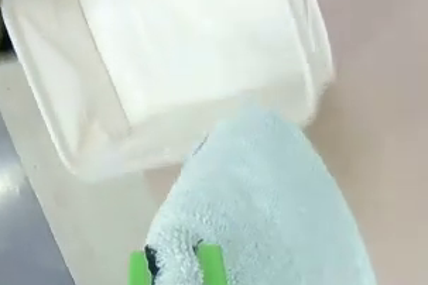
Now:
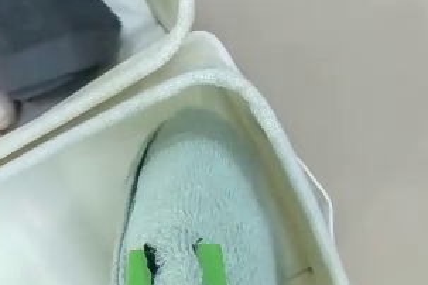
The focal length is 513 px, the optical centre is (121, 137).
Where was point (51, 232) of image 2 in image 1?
[156, 11]
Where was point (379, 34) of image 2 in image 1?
out of view
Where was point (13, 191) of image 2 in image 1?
out of view
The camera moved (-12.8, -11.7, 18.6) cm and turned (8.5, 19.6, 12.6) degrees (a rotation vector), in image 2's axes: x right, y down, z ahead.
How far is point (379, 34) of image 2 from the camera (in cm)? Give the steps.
In image 1: out of view, so can't triangulate
Estimated depth ~ 33.6 cm
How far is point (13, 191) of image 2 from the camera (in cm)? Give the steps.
In image 1: out of view, so can't triangulate
Estimated depth ~ 38.1 cm
